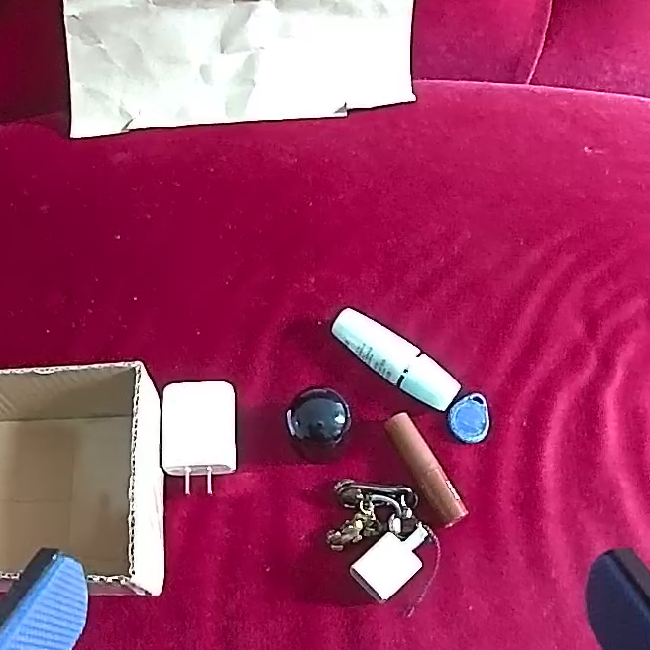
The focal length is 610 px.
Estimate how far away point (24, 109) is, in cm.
50.5
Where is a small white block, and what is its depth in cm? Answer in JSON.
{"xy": [388, 564], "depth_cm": 32.2}
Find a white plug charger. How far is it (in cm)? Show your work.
Location: (198, 430)
Opposite edges: (199, 382), (199, 475)
Size in pixels = 475 − 382 = 93 px
True size ≈ 5.5 cm
Depth = focal length × true size / size in pixels = 610 × 5.5 / 93 = 36.1 cm
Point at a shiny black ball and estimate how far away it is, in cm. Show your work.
Location: (319, 423)
Opposite edges: (285, 419), (351, 419)
Size in pixels = 351 − 285 = 66 px
True size ≈ 3.7 cm
Depth = focal length × true size / size in pixels = 610 × 3.7 / 66 = 34.2 cm
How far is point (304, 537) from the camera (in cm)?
35.0
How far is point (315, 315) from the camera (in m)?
0.412
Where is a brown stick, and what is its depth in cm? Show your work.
Location: (426, 470)
Opposite edges: (394, 414), (455, 523)
Size in pixels = √((455 − 394)² + (523 − 414)²) = 125 px
True size ≈ 7.6 cm
Depth = focal length × true size / size in pixels = 610 × 7.6 / 125 = 37.1 cm
